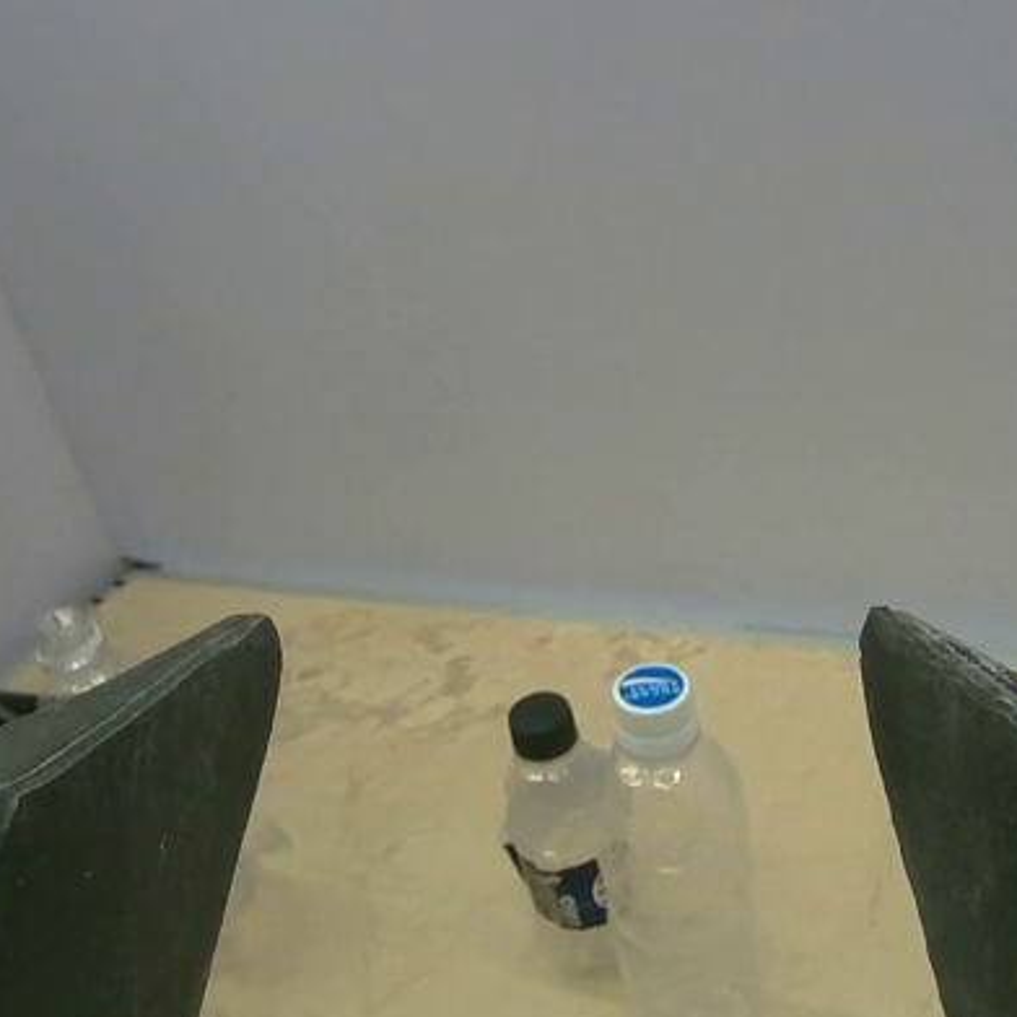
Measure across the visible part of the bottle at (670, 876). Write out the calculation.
True span ≈ 5.7 cm
Endpoints: (608, 881), (751, 871)
Apparent span = sqrt((751 - 608)^2 + (881 - 871)^2) = 143 px
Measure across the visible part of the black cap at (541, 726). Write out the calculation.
True span ≈ 3.0 cm
Endpoints: (532, 697), (552, 758)
Apparent span = sqrt((552 - 532)^2 + (758 - 697)^2) = 64 px
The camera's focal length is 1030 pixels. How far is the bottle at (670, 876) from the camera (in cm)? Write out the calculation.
Distance = focal length * true span / apparent span = 1030 * 5.7 / 143 = 41.1 cm
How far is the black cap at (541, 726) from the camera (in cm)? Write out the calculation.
Distance = focal length * true span / apparent span = 1030 * 3.0 / 64 = 48.3 cm
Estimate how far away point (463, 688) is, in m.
0.736
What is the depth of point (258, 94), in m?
0.703
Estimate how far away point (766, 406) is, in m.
0.675
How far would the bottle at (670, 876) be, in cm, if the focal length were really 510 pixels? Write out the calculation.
Distance = focal length * true span / apparent span = 510 * 5.7 / 143 = 20.3 cm
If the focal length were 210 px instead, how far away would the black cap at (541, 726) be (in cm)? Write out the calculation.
Distance = focal length * true span / apparent span = 210 * 3.0 / 64 = 9.8 cm
